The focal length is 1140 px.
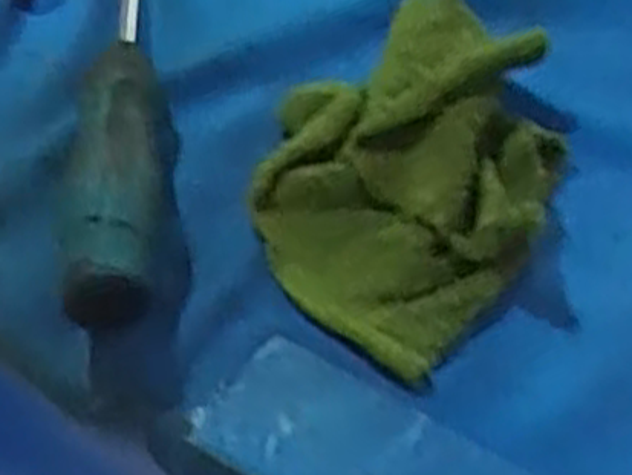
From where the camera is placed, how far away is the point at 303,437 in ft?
1.057

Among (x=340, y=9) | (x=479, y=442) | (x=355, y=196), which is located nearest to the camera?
(x=479, y=442)

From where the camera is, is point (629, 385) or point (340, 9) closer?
point (629, 385)

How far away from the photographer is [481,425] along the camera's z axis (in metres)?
0.324

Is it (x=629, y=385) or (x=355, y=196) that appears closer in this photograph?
(x=629, y=385)

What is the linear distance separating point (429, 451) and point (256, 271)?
7.7 centimetres

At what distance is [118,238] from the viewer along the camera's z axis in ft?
1.077

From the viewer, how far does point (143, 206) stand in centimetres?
33.6

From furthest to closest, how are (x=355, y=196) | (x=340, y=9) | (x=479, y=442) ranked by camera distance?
(x=340, y=9), (x=355, y=196), (x=479, y=442)

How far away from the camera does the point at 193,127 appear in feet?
1.297

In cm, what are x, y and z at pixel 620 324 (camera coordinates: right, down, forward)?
(9.0, 2.6, 33.9)

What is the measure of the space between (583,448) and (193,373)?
112 millimetres

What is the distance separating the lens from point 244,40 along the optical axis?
0.404 metres

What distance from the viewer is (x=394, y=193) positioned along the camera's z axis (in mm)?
359

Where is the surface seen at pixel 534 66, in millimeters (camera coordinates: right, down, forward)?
(74, -58, 385)

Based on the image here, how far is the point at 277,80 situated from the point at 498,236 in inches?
4.17

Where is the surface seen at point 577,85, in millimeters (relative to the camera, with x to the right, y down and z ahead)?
(90, -52, 389)

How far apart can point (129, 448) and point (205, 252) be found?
0.063m

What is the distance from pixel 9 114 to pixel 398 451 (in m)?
0.171

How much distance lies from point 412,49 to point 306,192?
0.215 ft

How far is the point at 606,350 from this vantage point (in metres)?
0.334

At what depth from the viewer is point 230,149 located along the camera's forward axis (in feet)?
1.247

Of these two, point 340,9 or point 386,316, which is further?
point 340,9
